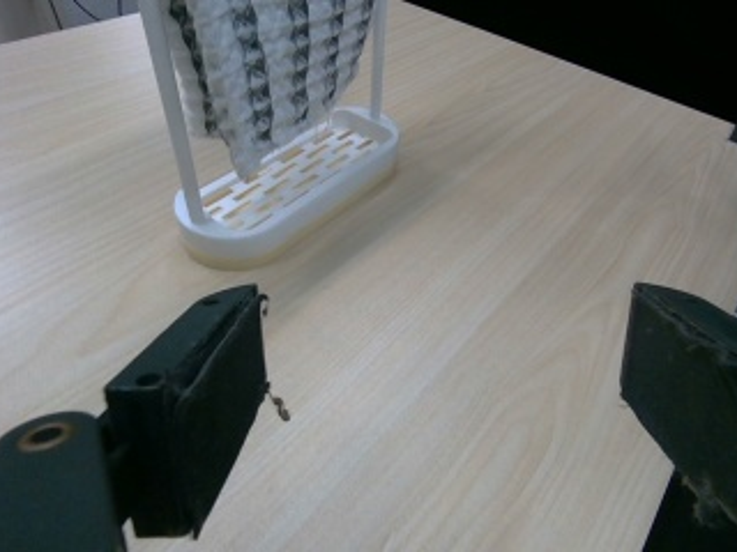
Need depth of the rack near (286, 192) from the camera. [m] Roughly is fine. Return JSON.

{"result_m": 0.32}

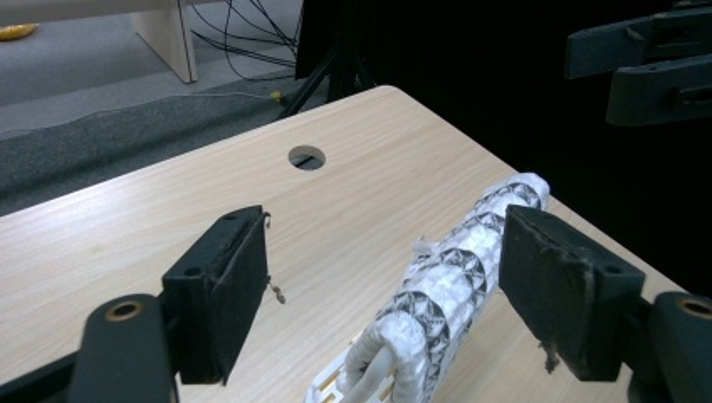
Need depth of the cloth near (457, 269) from the camera. [m] Roughly is fine. Return JSON.

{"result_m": 0.16}

